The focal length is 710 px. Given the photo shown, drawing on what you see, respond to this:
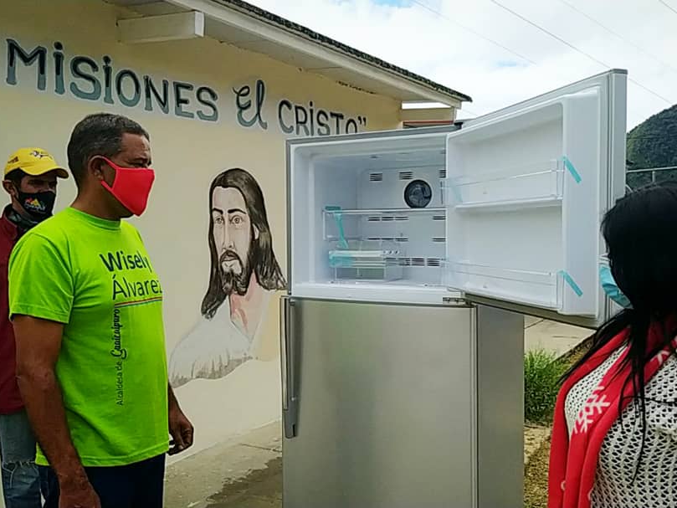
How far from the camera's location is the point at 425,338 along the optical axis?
9.41ft

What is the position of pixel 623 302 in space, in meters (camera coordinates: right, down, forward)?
(0.68, 0.12, 1.69)

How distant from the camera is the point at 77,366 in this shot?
2020mm

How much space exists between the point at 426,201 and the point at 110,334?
6.10 ft

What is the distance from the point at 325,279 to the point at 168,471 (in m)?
1.91

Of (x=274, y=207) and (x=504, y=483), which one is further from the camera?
(x=274, y=207)

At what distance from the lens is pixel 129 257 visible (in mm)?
2192

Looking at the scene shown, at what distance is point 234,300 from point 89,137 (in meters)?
3.20

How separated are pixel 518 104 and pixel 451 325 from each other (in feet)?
3.06

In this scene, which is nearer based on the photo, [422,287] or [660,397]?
[660,397]

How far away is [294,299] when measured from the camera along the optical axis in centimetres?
325

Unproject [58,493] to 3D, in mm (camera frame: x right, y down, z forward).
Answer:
(-950, 811, 2409)

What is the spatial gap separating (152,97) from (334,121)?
7.67 ft

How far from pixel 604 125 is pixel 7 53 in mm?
2871

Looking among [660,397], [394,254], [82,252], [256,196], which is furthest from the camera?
[256,196]

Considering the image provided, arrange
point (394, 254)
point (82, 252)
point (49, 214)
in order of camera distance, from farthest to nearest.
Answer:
point (394, 254), point (49, 214), point (82, 252)

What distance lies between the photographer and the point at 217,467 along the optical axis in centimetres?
462

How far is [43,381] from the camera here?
1.90 m

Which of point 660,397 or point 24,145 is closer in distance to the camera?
point 660,397

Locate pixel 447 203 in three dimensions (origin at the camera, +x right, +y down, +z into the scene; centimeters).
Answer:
(44, -20, 286)

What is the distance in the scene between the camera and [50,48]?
367 cm

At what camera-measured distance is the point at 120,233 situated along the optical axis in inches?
87.9

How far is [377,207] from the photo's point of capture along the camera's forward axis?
3641mm
